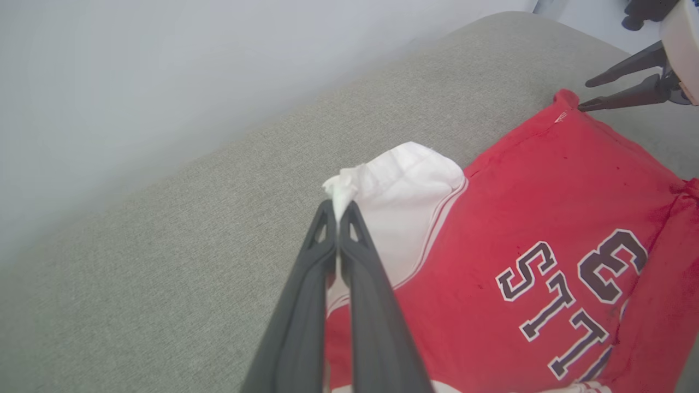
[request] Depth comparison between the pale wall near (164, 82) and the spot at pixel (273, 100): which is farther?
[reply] spot at pixel (273, 100)
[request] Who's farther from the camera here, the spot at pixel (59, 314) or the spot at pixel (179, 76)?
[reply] spot at pixel (179, 76)
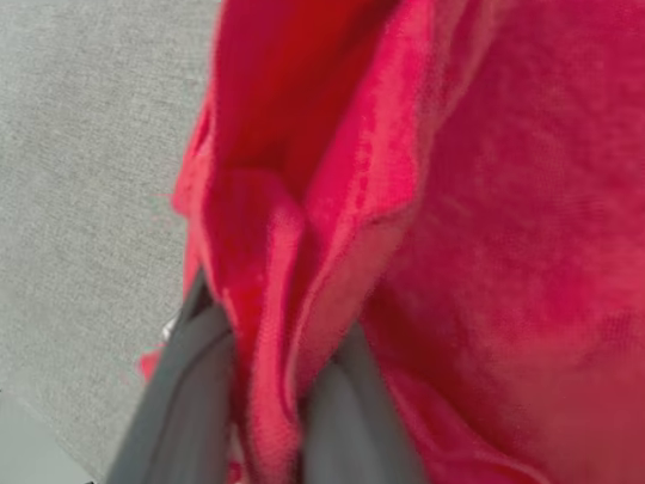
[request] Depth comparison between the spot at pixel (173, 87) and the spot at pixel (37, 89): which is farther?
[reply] spot at pixel (37, 89)
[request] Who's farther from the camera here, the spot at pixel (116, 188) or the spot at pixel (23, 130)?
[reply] spot at pixel (23, 130)
